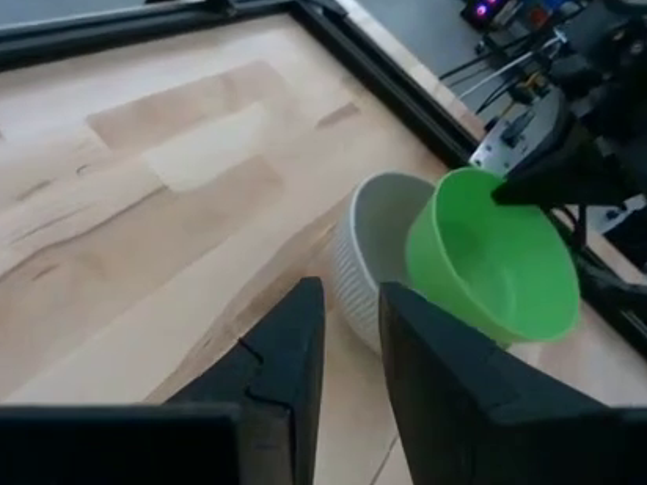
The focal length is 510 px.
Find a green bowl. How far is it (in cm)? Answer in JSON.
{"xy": [492, 270], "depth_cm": 36.9}
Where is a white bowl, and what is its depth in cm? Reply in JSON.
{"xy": [390, 198], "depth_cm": 38.4}
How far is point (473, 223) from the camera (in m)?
0.370
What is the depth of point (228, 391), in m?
0.061
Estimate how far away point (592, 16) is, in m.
0.289
